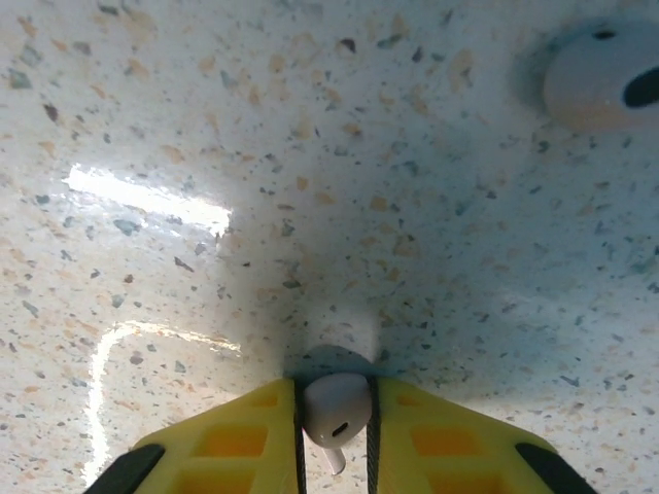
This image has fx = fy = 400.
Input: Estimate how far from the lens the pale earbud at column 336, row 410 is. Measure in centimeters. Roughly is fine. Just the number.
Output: 8
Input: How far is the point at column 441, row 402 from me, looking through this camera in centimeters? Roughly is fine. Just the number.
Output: 8
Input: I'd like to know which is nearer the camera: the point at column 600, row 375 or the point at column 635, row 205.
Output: point at column 635, row 205
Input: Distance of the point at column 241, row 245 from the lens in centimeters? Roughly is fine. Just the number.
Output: 7
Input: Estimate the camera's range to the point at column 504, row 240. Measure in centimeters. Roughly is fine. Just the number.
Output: 7
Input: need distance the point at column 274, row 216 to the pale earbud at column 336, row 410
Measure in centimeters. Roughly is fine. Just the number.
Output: 4
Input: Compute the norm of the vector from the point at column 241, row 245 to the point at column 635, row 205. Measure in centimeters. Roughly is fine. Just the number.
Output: 7
